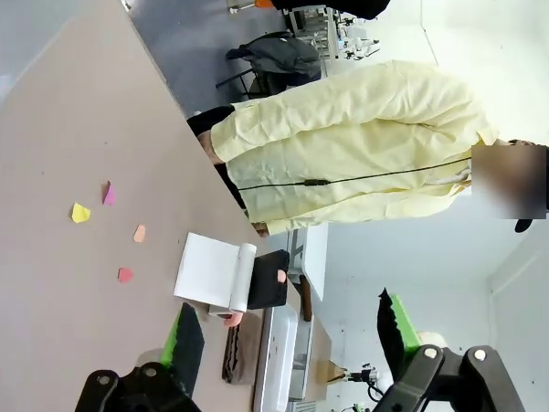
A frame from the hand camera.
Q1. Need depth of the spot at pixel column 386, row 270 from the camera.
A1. Approx. 389.7 centimetres.

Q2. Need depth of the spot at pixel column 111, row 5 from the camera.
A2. Approx. 31.6 centimetres.

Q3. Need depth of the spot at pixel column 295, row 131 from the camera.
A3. Approx. 71.9 centimetres.

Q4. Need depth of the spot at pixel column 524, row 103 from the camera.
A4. Approx. 245.9 centimetres.

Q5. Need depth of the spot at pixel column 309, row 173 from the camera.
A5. Approx. 80.0 centimetres.

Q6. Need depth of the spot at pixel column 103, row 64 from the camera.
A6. Approx. 32.2 centimetres.

